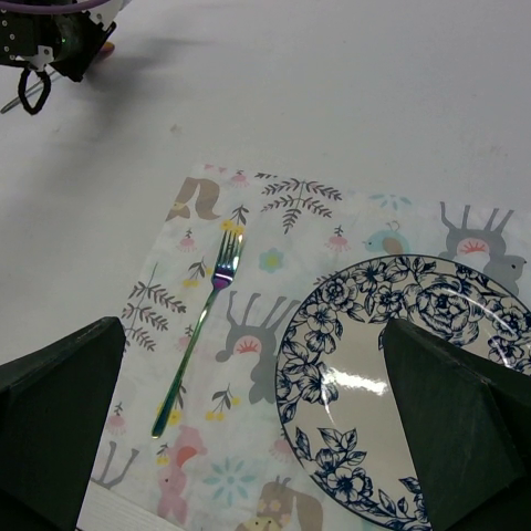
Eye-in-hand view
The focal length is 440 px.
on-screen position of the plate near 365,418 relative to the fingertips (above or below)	below
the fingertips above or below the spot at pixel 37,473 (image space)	above
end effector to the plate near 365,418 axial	5.4 centimetres
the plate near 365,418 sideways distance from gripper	9.2 centimetres right
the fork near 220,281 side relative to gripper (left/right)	left
